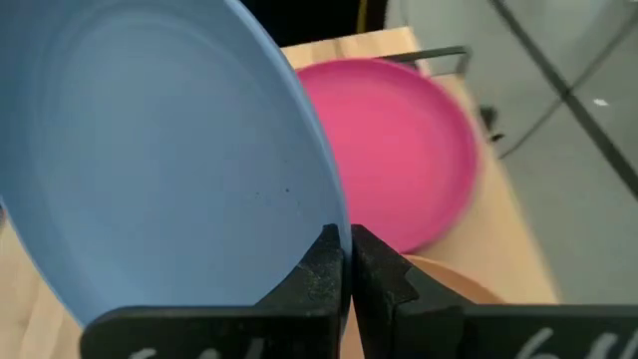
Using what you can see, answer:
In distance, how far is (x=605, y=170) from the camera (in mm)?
1262

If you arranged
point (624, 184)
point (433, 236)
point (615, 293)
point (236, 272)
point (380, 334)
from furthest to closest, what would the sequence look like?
1. point (624, 184)
2. point (615, 293)
3. point (433, 236)
4. point (236, 272)
5. point (380, 334)

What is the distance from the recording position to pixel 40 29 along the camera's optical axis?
13.1 cm

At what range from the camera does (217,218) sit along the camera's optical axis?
13.8cm

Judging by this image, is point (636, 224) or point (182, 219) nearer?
point (182, 219)

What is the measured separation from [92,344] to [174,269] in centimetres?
13.0

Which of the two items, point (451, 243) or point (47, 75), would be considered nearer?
point (47, 75)

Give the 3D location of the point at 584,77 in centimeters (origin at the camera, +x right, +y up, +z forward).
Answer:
(126.7, 49.2, 151.8)

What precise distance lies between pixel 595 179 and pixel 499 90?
560mm

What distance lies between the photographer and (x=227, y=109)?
4.60 inches

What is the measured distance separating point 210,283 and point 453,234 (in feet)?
0.623

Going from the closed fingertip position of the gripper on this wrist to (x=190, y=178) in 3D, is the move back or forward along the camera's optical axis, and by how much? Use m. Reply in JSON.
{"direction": "forward", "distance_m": 0.029}

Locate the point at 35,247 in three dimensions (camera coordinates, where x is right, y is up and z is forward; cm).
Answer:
(-14.4, -3.4, 16.3)

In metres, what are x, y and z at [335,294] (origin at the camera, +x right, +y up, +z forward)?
(0.003, -0.022, 0.063)

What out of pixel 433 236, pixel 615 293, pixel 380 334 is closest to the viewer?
pixel 380 334

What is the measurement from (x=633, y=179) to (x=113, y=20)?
1.696m

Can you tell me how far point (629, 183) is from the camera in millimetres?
1221

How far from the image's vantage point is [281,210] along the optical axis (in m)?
0.119

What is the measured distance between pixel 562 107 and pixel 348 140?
5.216ft

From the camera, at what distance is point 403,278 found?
0.068m

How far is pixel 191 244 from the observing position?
0.490 feet

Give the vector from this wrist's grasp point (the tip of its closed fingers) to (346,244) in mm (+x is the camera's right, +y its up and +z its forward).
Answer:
(-3, 1, -18)

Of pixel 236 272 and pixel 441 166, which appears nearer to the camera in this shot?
pixel 236 272

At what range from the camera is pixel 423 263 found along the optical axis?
202mm

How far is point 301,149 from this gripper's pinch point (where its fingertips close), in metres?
0.033

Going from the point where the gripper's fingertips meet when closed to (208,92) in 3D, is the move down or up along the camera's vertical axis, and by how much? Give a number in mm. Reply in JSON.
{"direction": "up", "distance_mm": 51}

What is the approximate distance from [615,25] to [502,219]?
215.4 centimetres
